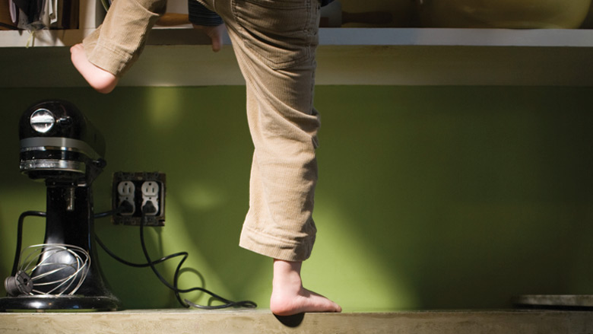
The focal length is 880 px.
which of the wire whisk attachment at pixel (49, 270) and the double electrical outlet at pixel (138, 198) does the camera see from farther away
The double electrical outlet.
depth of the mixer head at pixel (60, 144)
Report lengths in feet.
~4.7 feet.
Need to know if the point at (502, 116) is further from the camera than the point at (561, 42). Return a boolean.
True
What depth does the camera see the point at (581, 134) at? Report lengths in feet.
~5.8 feet.
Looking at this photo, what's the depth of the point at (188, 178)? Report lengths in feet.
~5.8 feet.
